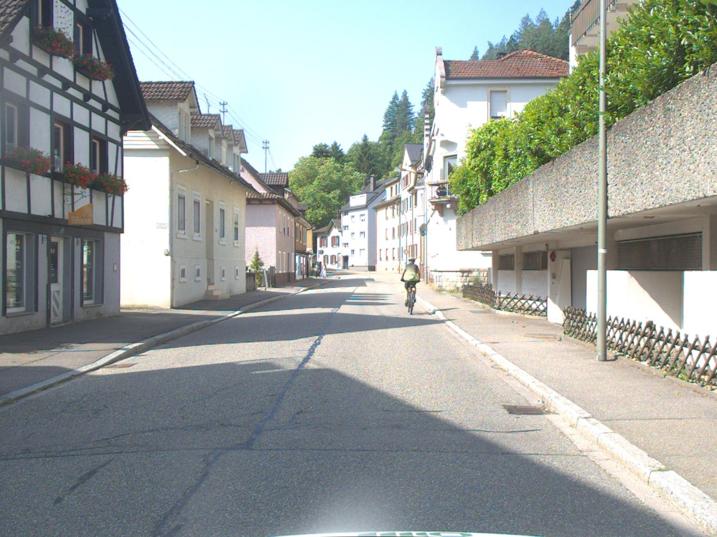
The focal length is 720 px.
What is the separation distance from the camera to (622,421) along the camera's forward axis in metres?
6.71

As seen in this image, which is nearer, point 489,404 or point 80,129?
point 489,404

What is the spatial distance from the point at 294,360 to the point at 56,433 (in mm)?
4723

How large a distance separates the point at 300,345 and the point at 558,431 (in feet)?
24.9

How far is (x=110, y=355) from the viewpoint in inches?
512

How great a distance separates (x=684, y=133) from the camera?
8291 millimetres

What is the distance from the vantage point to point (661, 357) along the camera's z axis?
9.64 m

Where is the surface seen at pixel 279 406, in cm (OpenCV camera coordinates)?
(-84, 140, 776)

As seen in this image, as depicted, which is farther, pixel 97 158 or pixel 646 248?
pixel 97 158

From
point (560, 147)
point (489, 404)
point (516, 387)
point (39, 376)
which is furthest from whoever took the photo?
point (560, 147)

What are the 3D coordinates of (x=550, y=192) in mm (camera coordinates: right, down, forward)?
(3914, -1491, 14681)

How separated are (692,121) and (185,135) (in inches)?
867

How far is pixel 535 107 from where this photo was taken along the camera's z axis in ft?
50.8

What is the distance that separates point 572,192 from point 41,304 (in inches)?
461

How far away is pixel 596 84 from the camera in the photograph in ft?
37.6

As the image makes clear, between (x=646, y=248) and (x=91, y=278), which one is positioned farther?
(x=91, y=278)

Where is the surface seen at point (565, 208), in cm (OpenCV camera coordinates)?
(388, -107, 1344)

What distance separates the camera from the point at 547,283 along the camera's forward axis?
21.9 m

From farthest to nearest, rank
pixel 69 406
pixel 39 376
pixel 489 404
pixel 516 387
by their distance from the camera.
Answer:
1. pixel 39 376
2. pixel 516 387
3. pixel 69 406
4. pixel 489 404

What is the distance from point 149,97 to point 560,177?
55.6 ft

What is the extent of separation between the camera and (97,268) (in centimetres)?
1980

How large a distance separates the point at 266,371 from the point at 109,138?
480 inches

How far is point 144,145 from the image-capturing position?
2491 cm
